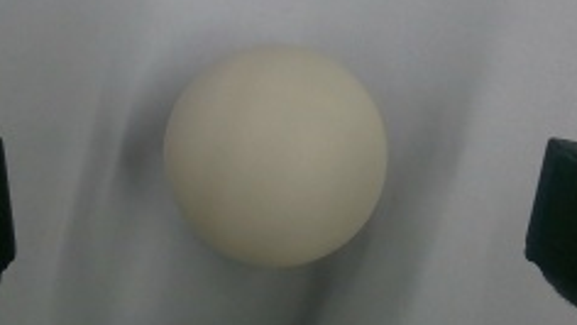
Edge to edge, the small cream-white round ball at pixel (275, 157) spans 4 centimetres.
